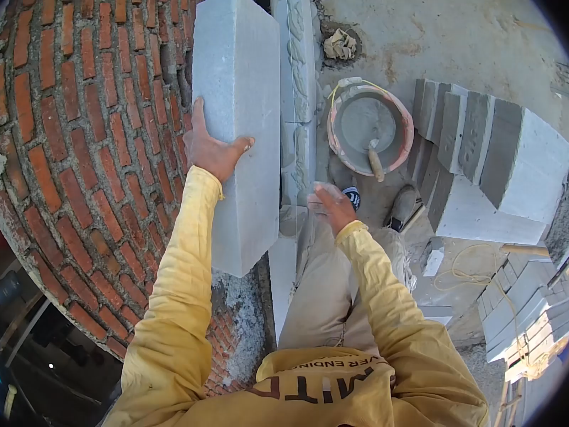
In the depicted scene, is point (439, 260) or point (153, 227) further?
point (439, 260)

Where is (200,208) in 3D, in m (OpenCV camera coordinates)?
(-0.121, -0.006, 0.300)

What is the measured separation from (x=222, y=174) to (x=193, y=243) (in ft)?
0.374

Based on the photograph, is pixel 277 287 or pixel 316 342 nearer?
pixel 316 342

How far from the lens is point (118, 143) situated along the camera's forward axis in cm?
46.6

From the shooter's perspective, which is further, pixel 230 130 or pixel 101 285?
pixel 101 285

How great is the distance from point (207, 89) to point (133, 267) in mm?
586

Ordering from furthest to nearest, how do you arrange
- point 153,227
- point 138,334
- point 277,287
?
point 277,287 > point 153,227 > point 138,334

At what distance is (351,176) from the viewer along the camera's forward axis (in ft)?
2.821

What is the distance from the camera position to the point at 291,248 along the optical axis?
2.281ft

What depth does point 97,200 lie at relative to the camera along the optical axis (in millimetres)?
424

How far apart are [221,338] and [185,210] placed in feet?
4.284

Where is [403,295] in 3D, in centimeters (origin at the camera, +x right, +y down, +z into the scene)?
(21.0, 14.3, 32.3)

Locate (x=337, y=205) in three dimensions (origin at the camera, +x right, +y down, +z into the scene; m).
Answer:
(0.103, -0.015, 0.417)

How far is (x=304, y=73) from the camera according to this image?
1.843 feet

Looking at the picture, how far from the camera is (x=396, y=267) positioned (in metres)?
0.555

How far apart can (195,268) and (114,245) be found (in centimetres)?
43.0

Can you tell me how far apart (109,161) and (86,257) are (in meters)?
0.274

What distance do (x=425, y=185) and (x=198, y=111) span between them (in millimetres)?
697

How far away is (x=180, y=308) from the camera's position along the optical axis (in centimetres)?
24.7

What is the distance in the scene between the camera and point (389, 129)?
700 millimetres

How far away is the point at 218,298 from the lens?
1.160 m

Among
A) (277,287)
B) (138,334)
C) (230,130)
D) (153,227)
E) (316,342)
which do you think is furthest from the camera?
(277,287)
